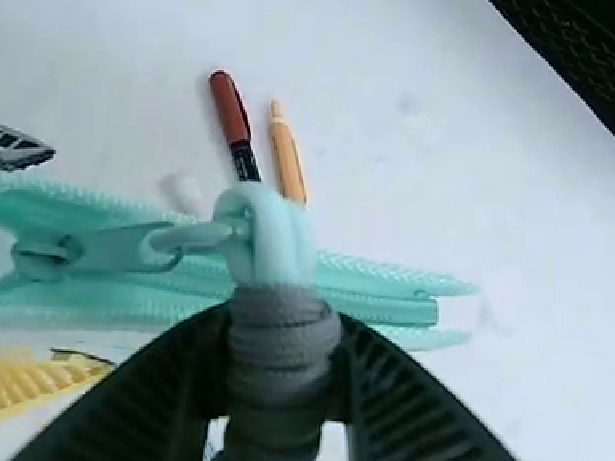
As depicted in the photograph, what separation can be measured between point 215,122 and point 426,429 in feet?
0.996

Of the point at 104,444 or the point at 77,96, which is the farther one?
the point at 77,96

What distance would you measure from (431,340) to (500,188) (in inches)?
4.21

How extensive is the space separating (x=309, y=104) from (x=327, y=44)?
0.043 metres

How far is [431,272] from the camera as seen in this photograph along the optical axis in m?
0.402

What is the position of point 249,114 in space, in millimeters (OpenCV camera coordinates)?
(-32, -64, 393)

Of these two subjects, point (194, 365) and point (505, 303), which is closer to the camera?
point (194, 365)

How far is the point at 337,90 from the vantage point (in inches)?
16.39

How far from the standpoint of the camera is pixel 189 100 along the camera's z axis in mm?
384

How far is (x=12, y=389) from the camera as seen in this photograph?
19.1cm

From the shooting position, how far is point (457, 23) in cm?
45.7

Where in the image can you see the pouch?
(340, 285)

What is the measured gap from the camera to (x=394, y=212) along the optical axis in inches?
15.97

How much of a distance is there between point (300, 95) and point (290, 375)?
0.303m

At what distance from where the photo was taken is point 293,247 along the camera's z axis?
0.432 ft

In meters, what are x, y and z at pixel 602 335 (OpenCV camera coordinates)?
(0.173, 0.061, 0.427)

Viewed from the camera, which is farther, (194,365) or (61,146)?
(61,146)

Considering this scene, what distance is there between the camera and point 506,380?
399 millimetres

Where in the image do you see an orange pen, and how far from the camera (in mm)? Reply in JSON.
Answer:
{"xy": [289, 151], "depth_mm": 389}

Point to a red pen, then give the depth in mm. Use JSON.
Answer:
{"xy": [229, 120], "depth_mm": 381}
